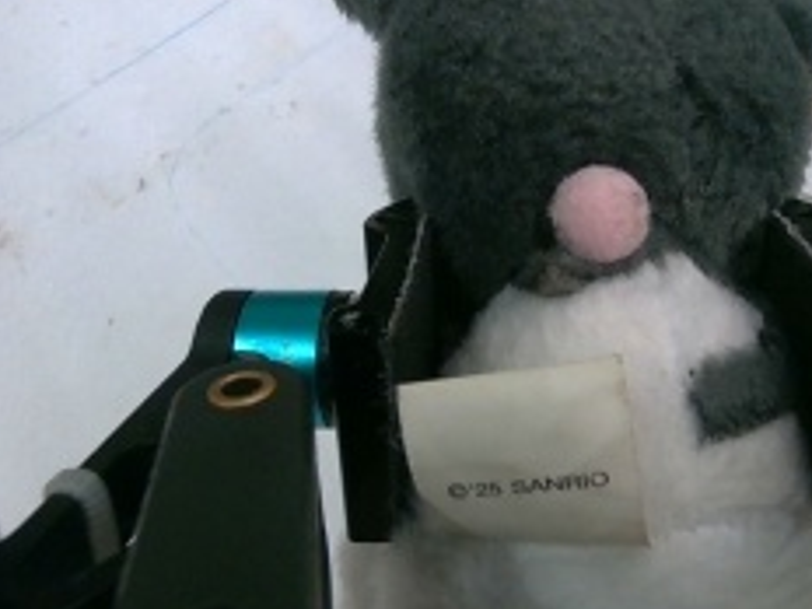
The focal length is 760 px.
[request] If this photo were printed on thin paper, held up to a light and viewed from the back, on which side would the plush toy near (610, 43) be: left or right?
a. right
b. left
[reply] b.
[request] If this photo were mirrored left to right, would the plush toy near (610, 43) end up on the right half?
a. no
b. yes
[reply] a.
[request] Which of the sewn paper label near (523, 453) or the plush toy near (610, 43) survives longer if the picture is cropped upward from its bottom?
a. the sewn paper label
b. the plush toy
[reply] b.
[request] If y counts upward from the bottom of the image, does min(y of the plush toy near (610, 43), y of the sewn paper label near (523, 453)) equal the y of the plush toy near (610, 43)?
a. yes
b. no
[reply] b.
